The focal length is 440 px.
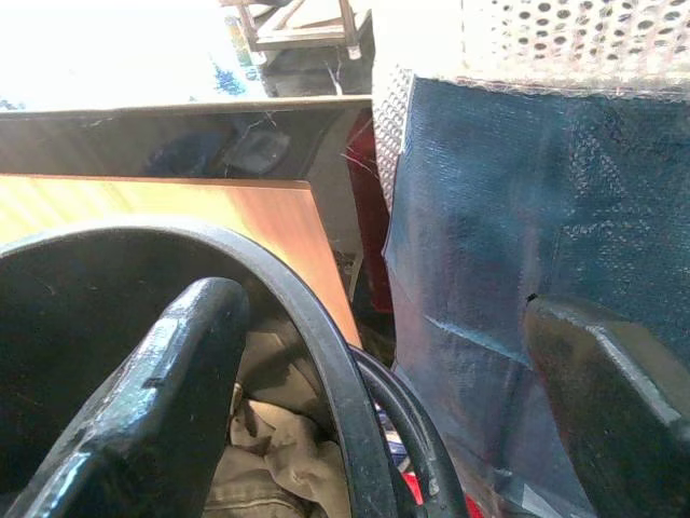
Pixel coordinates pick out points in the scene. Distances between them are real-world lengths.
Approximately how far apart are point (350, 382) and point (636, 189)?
0.618 ft

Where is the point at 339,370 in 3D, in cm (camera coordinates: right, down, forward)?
(-0.2, 3.0, 11.8)

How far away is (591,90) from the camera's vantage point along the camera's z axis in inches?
7.49

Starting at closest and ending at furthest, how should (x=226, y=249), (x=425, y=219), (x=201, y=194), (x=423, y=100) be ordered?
(x=226, y=249) → (x=423, y=100) → (x=425, y=219) → (x=201, y=194)

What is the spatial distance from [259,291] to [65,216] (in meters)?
0.70

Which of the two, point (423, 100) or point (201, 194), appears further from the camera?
point (201, 194)

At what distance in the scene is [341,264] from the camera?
574 millimetres

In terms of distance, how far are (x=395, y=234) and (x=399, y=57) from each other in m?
0.19

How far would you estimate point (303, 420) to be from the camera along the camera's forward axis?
0.800ft

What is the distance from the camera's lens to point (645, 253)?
236mm

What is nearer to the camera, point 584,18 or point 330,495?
point 584,18

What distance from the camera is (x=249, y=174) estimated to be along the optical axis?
488 mm

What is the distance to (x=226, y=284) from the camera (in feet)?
0.31

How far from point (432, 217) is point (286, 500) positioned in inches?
7.82

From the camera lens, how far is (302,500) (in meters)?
0.22

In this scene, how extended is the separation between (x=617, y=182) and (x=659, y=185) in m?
0.02

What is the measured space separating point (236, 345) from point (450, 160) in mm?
210

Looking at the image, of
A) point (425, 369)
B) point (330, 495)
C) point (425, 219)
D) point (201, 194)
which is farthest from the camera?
point (201, 194)

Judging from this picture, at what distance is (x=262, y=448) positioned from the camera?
0.26 metres

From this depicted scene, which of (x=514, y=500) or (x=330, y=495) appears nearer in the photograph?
(x=330, y=495)

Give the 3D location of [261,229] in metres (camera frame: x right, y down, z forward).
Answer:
(-0.113, -0.039, 0.573)

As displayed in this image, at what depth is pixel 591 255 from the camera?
25.1 cm

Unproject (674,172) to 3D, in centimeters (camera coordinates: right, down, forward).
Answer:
(15.3, -4.1, 20.5)
